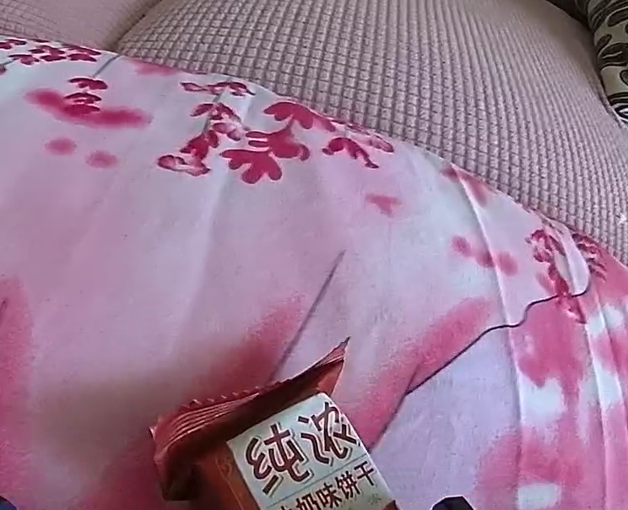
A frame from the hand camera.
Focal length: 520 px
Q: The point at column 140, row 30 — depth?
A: 29.2 cm
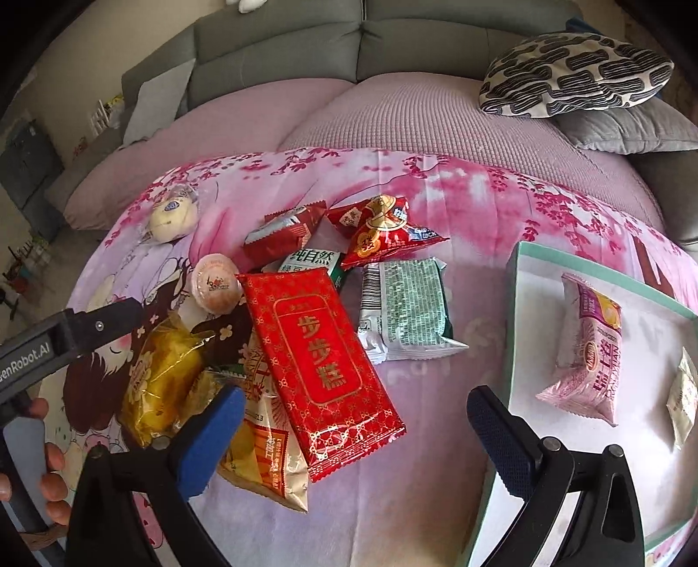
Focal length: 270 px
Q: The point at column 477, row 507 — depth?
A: 11.2 cm
